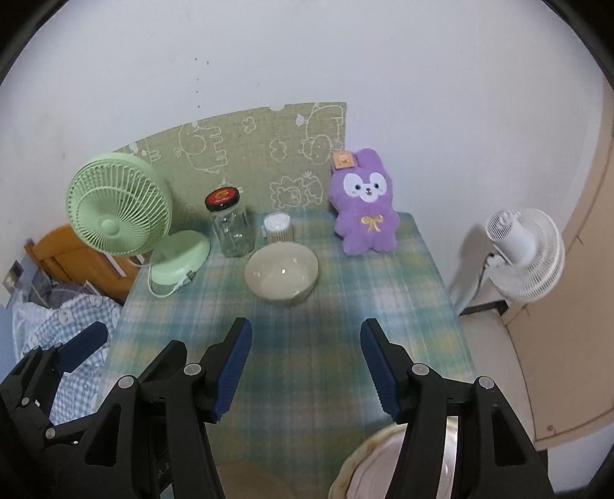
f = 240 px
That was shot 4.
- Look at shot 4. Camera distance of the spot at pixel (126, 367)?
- 327 millimeters
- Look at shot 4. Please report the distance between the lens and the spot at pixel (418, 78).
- 329 millimeters
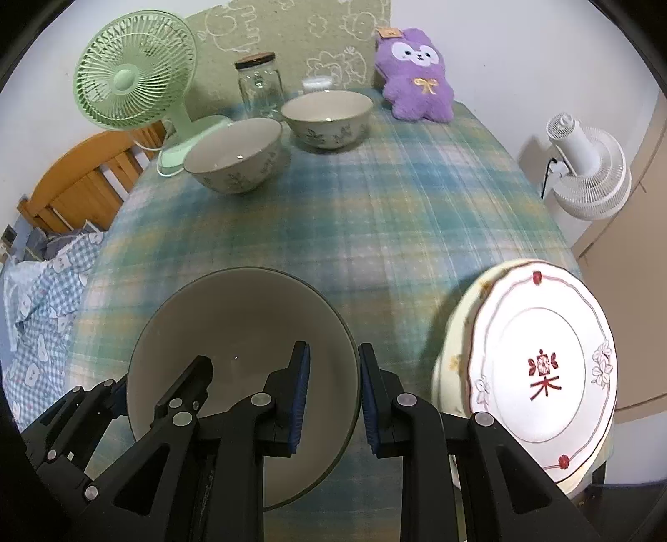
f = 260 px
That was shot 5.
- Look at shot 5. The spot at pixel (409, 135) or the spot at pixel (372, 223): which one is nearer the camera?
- The spot at pixel (372, 223)
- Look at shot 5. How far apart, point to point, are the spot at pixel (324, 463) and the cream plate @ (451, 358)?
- 104 millimeters
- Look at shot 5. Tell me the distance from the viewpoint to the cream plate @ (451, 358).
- 149 millimeters
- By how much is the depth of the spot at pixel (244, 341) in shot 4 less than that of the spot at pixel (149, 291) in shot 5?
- 142 millimeters
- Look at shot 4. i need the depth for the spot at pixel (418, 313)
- 377 millimeters
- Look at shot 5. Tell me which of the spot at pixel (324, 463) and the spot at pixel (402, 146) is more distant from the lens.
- The spot at pixel (402, 146)
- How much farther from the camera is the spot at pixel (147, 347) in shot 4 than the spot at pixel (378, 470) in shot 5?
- 208 millimeters
